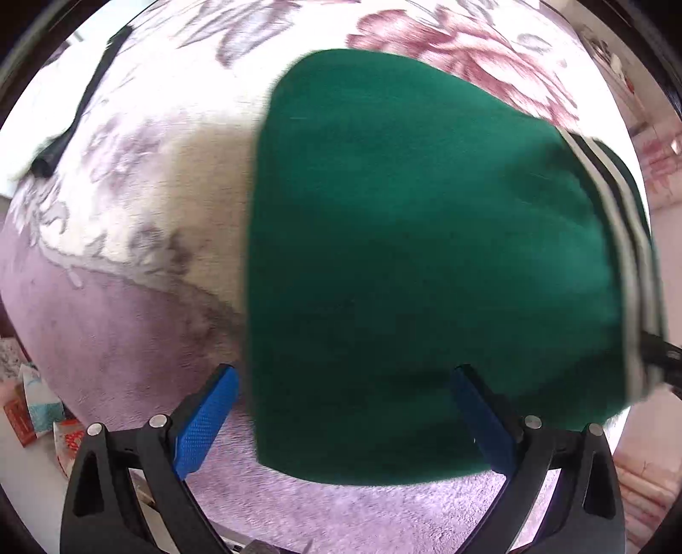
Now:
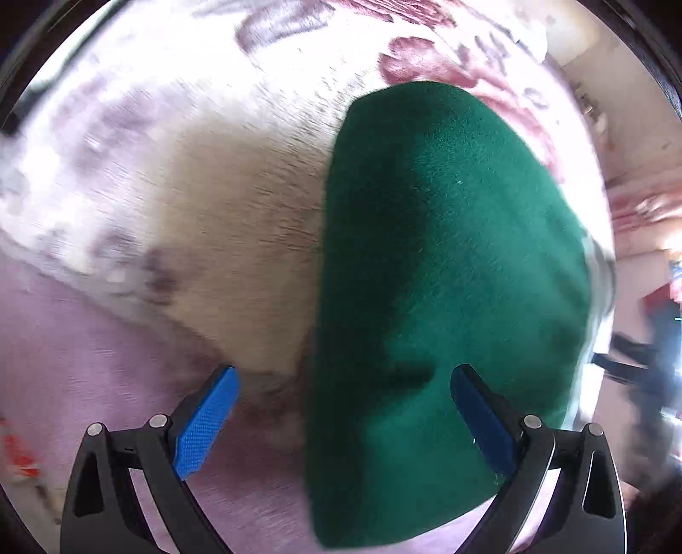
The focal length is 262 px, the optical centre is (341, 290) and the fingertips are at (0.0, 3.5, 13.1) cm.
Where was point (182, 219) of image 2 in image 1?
[192, 208]
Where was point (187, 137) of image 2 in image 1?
[189, 147]
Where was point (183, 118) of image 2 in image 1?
[183, 133]
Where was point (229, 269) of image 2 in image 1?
[229, 237]
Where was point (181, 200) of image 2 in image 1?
[190, 194]
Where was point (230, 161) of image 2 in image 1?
[224, 157]
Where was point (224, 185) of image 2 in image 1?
[221, 176]
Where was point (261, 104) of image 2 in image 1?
[243, 107]
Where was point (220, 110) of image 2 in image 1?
[210, 120]
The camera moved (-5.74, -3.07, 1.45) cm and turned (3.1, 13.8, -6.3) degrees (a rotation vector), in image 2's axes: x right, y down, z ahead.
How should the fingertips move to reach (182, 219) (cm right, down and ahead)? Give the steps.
Match in image 1: (192, 208)
Lens distortion: too large to triangulate
Depth ≈ 14.6 cm
Right of the camera ≈ -10.6 cm
Down from the camera ≈ -4.7 cm
Offset = (right, down, depth) - fingertips = (-10.6, -4.7, 14.6) - (0.0, 3.5, 13.1) = (-10.6, -8.2, 1.5) cm
Between the fingers? no
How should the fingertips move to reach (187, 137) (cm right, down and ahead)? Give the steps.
Match in image 1: (189, 147)
Lens distortion: too large to triangulate
Depth ≈ 15.0 cm
Right of the camera ≈ -11.8 cm
Down from the camera ≈ -11.7 cm
Offset = (right, down, depth) - fingertips = (-11.8, -11.7, 15.0) - (0.0, 3.5, 13.1) = (-11.8, -15.2, 1.9) cm
Between the fingers? no
